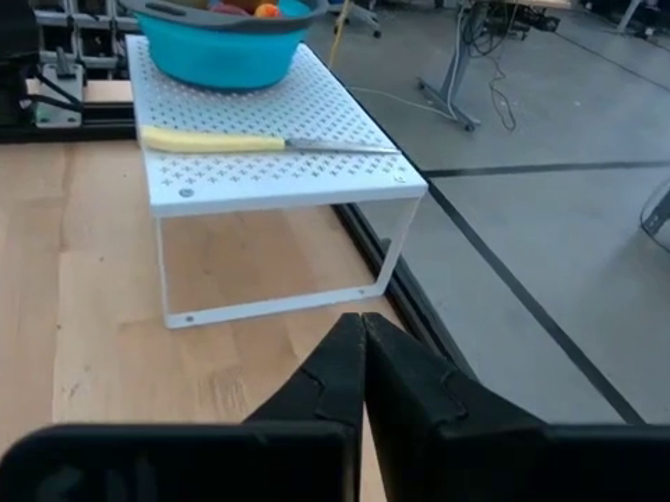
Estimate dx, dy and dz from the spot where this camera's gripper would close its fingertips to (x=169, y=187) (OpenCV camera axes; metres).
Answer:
(-0.121, -0.063, 0.198)

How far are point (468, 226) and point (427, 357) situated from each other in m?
2.163

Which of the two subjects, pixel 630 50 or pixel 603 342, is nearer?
pixel 603 342

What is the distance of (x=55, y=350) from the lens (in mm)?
346

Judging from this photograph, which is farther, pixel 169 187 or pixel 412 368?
pixel 169 187

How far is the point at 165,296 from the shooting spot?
358 millimetres

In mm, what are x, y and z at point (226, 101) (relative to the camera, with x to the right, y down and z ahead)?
(-102, -141, 419)

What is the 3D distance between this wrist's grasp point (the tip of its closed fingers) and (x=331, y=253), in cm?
39.0

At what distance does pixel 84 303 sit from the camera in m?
0.385

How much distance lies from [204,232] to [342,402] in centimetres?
44.5

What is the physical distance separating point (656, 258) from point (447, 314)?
1301 mm

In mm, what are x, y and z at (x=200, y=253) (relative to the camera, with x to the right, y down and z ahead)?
(-139, 2, 458)

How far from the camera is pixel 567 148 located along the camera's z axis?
9.972 ft

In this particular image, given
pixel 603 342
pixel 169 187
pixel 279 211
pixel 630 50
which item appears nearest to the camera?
pixel 169 187

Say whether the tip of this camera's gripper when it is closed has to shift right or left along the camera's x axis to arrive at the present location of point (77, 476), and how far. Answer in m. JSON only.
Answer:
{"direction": "left", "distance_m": 0.026}

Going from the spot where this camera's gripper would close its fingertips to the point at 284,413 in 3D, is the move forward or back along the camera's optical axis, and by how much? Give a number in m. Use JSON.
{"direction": "back", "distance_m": 0.050}

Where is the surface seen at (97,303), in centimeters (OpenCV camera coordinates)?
(-21.1, 4.6, 38.8)

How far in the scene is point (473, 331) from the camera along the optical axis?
1.649m

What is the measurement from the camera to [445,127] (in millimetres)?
2937

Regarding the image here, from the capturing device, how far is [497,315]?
68.35 inches

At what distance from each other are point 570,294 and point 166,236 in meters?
1.865

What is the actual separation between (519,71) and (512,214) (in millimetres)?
2395

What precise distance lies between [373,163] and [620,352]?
174.8 centimetres

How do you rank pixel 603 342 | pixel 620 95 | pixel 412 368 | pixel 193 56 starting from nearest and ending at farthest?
pixel 412 368 → pixel 193 56 → pixel 603 342 → pixel 620 95

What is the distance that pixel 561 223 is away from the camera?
233.1 cm

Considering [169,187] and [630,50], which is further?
[630,50]

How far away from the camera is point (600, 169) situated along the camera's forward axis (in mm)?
2899
